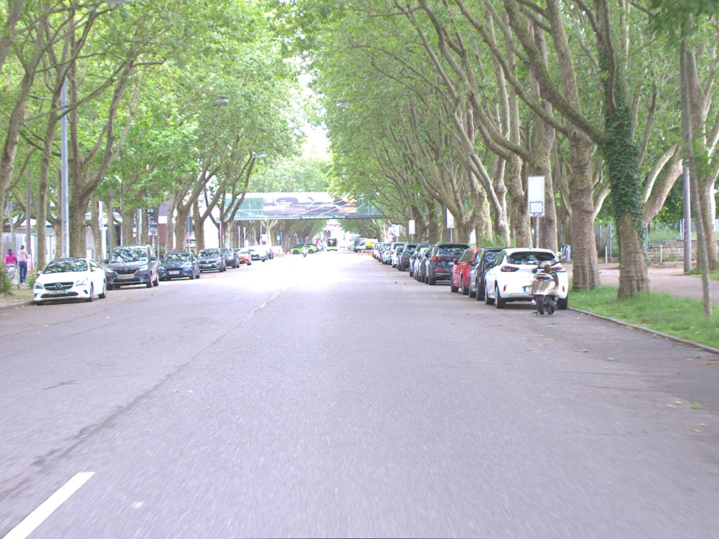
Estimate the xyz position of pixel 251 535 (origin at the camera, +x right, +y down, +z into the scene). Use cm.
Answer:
(-56, 138, 801)

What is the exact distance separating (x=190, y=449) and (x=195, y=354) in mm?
9795

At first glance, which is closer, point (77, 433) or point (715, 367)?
point (77, 433)

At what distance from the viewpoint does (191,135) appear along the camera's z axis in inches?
3076

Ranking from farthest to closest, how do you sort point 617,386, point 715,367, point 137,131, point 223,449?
1. point 137,131
2. point 715,367
3. point 617,386
4. point 223,449

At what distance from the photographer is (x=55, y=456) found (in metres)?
10.9

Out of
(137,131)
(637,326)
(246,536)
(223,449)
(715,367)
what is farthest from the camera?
(137,131)

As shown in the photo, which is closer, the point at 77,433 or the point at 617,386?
the point at 77,433

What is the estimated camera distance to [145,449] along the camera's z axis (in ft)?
36.9

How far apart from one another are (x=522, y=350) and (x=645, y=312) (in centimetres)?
1104

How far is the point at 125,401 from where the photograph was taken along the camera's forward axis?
14.9m

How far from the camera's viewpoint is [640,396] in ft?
52.1

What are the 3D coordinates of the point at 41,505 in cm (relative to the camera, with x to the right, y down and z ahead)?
(-182, 134, 882)

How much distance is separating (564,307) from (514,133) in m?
28.6

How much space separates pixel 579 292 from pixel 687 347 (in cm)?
1272

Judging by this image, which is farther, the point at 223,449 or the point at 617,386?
the point at 617,386

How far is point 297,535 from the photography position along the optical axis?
800 centimetres

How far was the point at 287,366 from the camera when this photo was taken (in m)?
19.2

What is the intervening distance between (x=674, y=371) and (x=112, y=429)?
894 cm

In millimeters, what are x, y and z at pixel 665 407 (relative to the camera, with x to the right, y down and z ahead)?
(2950, 1318, 14857)

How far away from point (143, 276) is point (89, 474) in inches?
2018

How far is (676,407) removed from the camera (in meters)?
14.9

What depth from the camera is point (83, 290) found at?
47120 mm
